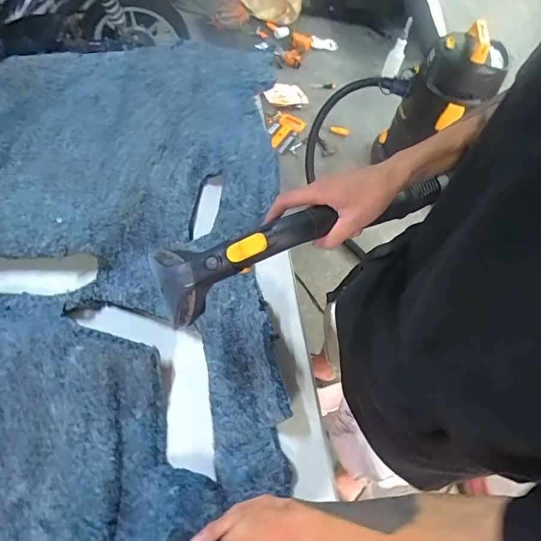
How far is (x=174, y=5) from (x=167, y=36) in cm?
15.0

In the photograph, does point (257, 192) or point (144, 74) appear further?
point (144, 74)

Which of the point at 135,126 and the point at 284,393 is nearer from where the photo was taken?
the point at 284,393

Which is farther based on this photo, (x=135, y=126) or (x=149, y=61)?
(x=149, y=61)

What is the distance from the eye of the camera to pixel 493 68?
1.42 metres

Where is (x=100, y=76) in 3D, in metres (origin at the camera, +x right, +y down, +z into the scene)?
(-0.398, -0.454, 0.948)

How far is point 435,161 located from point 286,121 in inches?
68.06

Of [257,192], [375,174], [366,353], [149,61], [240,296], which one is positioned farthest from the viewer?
[149,61]

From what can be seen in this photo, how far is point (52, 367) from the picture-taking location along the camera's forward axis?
573 mm

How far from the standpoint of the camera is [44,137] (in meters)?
0.84

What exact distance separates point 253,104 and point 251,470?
0.77 m

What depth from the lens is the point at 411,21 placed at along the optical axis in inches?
83.56

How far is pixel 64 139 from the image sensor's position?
2.796ft

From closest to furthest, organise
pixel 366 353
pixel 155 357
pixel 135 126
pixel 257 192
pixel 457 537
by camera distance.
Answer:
pixel 457 537, pixel 366 353, pixel 155 357, pixel 257 192, pixel 135 126

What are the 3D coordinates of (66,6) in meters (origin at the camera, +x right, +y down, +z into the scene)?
(-0.790, -1.022, 1.568)

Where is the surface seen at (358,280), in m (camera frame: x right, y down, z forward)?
(0.139, 0.017, 0.641)

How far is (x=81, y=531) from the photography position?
500 millimetres

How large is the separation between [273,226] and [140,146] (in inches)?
20.15

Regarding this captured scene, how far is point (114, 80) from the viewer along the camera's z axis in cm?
94.6

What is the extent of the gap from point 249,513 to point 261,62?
956mm

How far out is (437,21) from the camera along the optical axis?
90.95 inches

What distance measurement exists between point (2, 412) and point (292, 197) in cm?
49.3

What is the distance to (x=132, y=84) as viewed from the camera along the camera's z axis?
936 mm
